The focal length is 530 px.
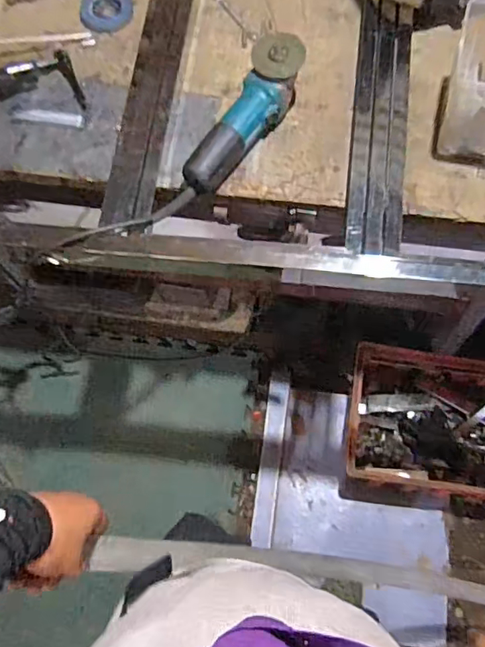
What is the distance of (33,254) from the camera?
1.62 meters

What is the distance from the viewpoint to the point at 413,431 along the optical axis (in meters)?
1.44

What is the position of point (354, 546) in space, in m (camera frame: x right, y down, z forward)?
(0.309, 0.615, 1.348)

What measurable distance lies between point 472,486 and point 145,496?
36.64 inches

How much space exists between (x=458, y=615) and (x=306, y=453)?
0.59 m

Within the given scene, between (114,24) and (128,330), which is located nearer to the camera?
(114,24)

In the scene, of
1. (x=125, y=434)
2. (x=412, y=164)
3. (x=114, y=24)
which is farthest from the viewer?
(x=125, y=434)

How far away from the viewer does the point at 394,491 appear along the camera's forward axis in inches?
55.12

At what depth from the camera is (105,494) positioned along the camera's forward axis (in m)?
1.50

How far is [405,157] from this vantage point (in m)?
0.86

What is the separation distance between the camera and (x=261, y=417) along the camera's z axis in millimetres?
1540

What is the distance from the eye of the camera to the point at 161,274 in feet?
5.17

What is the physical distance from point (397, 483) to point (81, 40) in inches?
49.03

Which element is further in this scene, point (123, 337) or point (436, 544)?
point (123, 337)

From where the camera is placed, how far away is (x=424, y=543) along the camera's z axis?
4.432 feet

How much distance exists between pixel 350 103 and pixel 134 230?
424 millimetres

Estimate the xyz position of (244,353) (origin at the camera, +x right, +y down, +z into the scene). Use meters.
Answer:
(0.016, 0.106, 1.591)

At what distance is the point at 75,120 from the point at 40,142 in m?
0.07

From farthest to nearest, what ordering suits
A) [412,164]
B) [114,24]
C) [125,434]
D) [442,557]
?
[125,434]
[442,557]
[114,24]
[412,164]

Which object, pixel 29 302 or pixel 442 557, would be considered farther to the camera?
pixel 29 302

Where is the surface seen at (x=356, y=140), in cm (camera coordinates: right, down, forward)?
(19.4, -29.0, 89.3)

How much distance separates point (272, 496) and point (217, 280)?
63.6 centimetres

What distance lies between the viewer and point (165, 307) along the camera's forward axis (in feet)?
5.24
